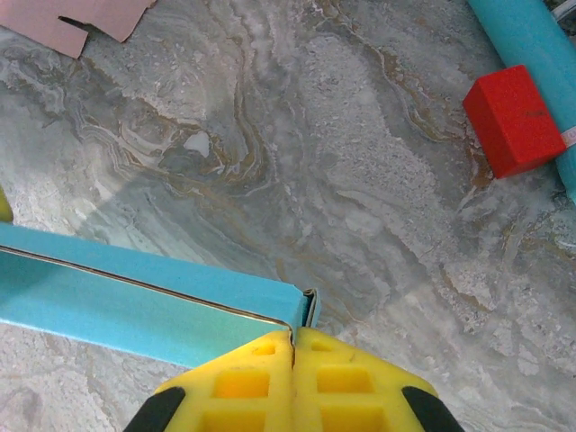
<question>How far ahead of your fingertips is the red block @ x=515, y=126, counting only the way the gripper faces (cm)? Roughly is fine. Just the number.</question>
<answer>14</answer>
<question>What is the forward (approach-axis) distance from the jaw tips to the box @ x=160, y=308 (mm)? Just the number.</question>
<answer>9</answer>
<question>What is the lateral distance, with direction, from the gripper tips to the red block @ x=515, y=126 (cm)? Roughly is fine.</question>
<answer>right by 13</answer>
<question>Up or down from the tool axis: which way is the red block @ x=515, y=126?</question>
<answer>up</answer>
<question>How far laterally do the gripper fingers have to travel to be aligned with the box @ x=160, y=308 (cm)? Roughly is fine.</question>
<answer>left by 4</answer>
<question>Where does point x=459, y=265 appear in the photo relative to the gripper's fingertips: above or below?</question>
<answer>above</answer>
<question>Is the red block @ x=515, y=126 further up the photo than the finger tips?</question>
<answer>yes</answer>
